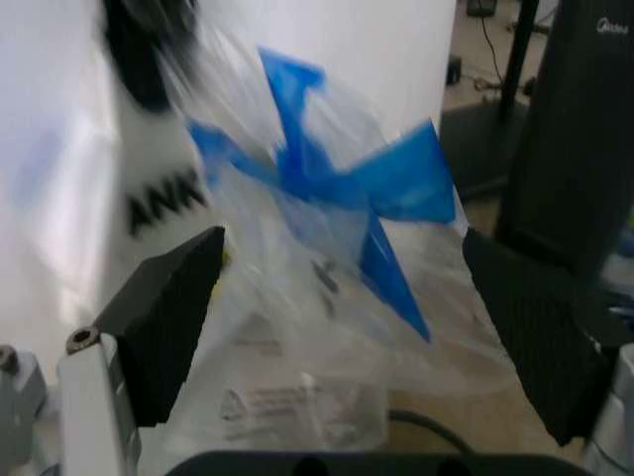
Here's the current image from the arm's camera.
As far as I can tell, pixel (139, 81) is 10.3 inches from the camera.
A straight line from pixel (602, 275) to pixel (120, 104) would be 38.0 inches long.
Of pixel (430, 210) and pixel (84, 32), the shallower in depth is pixel (430, 210).
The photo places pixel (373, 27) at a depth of 17.1 inches.
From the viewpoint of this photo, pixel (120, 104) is 10.5 inches away.
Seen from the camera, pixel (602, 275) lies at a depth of 29.2 inches.
